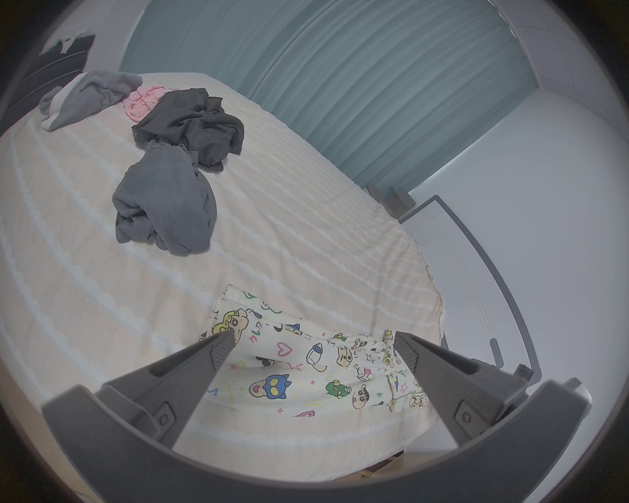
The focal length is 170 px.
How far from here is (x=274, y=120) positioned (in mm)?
852

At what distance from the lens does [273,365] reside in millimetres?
196

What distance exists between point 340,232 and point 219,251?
1.340 ft

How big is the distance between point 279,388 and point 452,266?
1.177 meters

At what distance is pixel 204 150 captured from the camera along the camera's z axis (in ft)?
0.915

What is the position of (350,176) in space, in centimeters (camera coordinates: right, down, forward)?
(35.3, -73.2, 154.0)

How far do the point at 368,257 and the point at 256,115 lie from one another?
2.958 ft

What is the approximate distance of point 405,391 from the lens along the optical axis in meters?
0.309

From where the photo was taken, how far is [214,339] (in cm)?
7.4

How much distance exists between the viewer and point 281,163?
0.582 m

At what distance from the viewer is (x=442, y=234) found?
41.83 inches

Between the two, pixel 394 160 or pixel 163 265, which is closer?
pixel 163 265

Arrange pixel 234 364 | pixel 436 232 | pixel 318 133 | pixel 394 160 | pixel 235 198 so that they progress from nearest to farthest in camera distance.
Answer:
pixel 234 364
pixel 235 198
pixel 436 232
pixel 318 133
pixel 394 160

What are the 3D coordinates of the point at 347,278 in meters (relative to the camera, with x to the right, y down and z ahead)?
(0.091, 0.071, 0.453)

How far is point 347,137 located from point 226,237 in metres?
1.437

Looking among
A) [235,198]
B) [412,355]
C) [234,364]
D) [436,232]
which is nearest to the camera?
[412,355]

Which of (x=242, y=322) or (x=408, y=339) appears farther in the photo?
(x=242, y=322)

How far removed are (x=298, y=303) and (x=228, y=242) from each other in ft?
0.539

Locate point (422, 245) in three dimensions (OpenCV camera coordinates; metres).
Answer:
(0.822, -0.051, 1.153)

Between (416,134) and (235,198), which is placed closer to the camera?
(235,198)

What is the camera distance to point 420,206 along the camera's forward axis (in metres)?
1.336

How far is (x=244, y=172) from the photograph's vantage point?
0.408 meters

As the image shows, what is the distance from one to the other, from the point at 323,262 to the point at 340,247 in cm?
11.7
